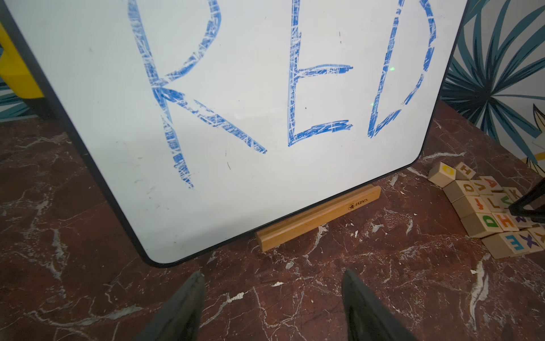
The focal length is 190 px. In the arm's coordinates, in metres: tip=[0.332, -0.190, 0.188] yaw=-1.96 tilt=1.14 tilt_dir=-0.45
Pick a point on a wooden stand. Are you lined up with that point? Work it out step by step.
Wooden stand: pixel (281, 232)
Spot straight below the gripper: (251, 309)
Error right in the picture: about 0.027 m
Error up in the picture: about 0.067 m
Picture right, in the arm's axes = (cos(yaw), sin(yaw)) = (cos(-1.96), sin(-1.96)) = (-0.379, -0.925)
Picture up, in the arm's axes = (-sin(yaw), cos(yaw)) = (0.925, -0.379)
Move = error right * picture right + error up * picture up = 0.027 * (-0.379, -0.925) + 0.067 * (0.925, -0.379) = (0.052, -0.050) m
New position = tip + move = (0.332, -0.190) + (0.052, -0.050) = (0.384, -0.240) m
Distance to move = sqrt(0.052^2 + (-0.050)^2) = 0.072 m
Lined up (within 0.02 m)? 0.072 >= 0.02, so no
